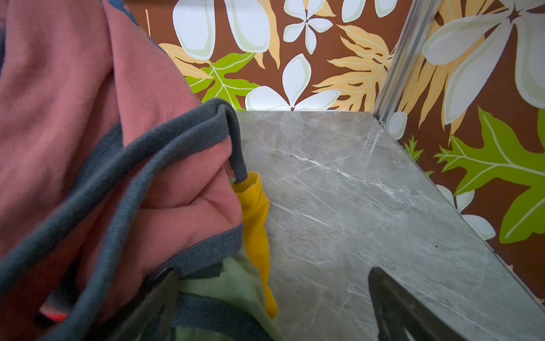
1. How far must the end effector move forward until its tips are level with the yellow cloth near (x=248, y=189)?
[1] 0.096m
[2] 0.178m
1
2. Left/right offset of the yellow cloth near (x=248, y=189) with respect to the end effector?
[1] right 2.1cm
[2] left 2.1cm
2
